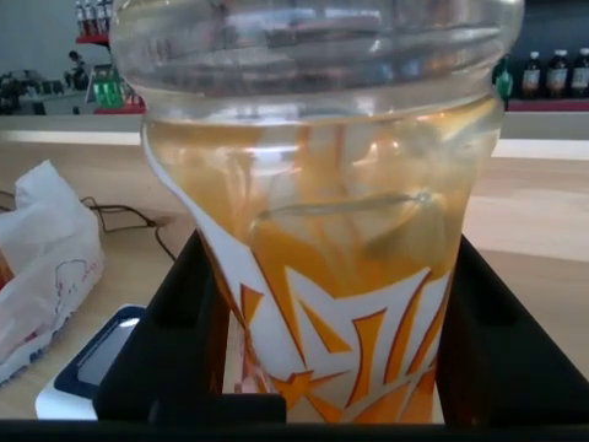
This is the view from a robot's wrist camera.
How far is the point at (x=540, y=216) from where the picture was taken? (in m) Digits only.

0.468

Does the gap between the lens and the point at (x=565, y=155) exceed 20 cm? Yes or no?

yes

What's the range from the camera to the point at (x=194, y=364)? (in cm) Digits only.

7.1

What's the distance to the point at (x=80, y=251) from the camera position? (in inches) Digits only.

19.6

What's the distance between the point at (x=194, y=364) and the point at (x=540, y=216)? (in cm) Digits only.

50.2

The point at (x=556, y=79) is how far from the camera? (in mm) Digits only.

1546

